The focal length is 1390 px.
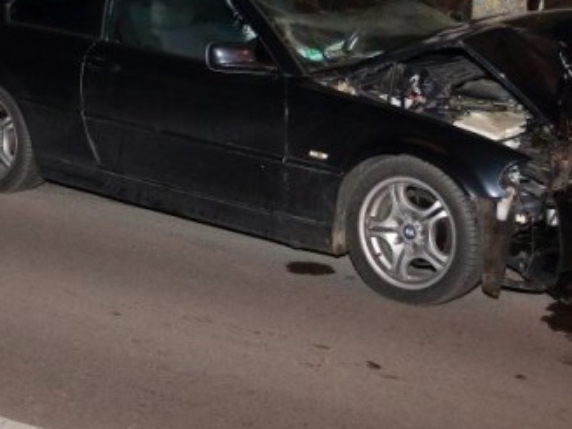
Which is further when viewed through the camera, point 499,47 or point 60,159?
point 60,159

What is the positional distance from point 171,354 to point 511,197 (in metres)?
1.81

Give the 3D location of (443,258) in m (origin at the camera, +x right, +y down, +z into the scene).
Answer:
(0.79, 0.22, 7.10)

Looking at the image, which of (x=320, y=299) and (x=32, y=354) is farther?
(x=320, y=299)

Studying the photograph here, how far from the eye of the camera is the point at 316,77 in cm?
739

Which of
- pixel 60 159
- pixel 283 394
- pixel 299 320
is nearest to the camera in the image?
pixel 283 394

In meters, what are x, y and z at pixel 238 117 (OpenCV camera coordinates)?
(-0.26, -0.53, 7.56)

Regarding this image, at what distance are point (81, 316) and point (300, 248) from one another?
1430mm

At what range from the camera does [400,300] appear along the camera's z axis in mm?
7262

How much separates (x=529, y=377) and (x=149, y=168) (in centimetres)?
273

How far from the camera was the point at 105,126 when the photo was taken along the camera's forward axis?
8.22 m

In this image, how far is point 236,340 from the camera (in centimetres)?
657

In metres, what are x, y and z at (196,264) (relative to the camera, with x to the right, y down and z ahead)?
(-0.51, 0.28, 7.90)

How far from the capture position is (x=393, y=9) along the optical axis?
27.2 feet

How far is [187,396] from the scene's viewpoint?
5.81m

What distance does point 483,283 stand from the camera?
6915mm

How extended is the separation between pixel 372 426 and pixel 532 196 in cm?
177

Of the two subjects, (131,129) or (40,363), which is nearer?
(40,363)

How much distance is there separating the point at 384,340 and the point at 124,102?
234cm

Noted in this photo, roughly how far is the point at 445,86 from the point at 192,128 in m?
1.41

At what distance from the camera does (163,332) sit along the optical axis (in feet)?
21.8

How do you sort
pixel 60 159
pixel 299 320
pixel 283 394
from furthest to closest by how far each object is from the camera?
1. pixel 60 159
2. pixel 299 320
3. pixel 283 394

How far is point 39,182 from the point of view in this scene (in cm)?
916
